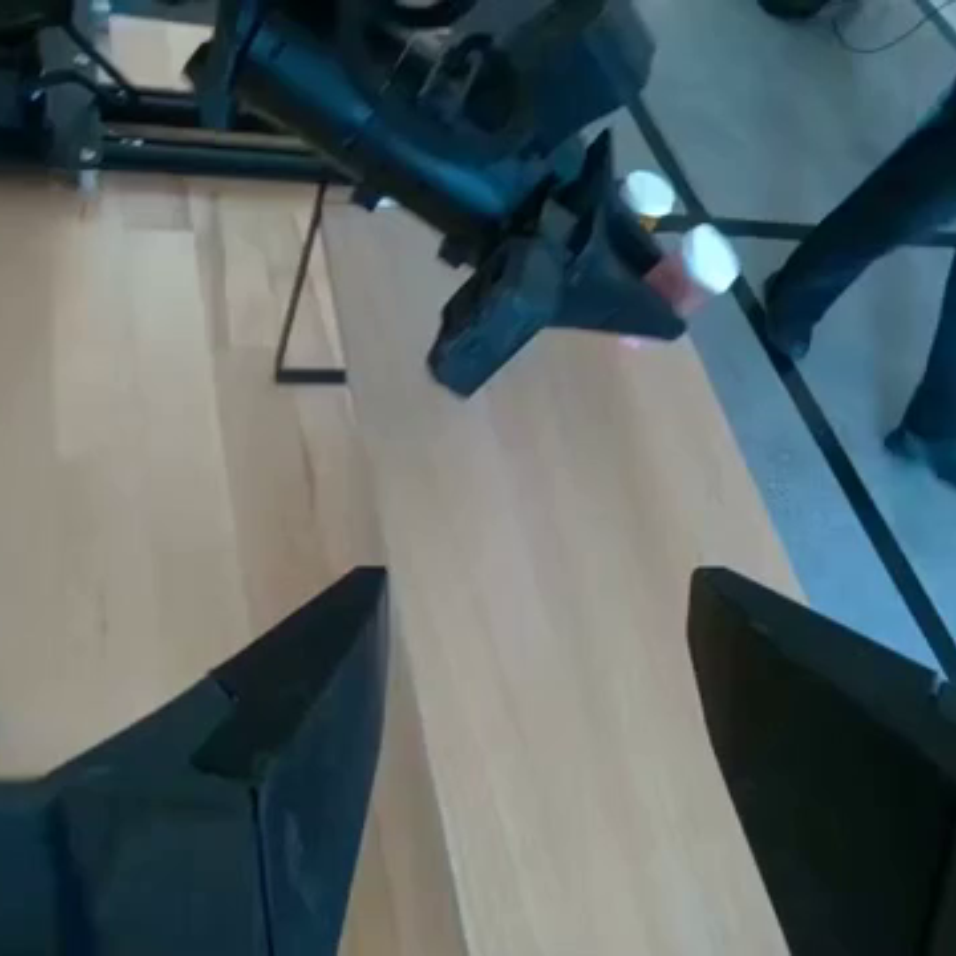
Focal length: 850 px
The gripper-frame vertical offset from the gripper line to the white cap at [710, 261] comes out to 0.014m up.
Laterally, the white cap at [710, 261] lies away from the gripper tips by 0.097m right.
For the fingertips to be even with the white cap at [710, 261], the arm must advance 0.262m.
